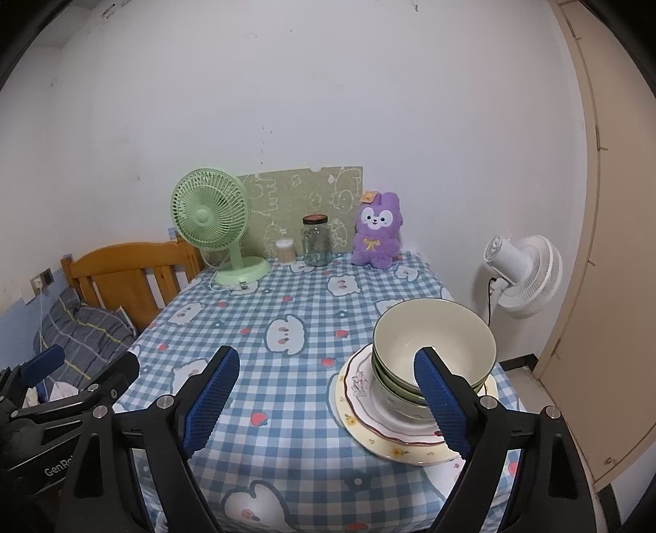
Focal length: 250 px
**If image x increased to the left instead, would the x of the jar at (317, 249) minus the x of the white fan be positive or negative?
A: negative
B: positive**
B: positive

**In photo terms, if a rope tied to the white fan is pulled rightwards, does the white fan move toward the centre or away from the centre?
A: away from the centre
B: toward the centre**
A: away from the centre

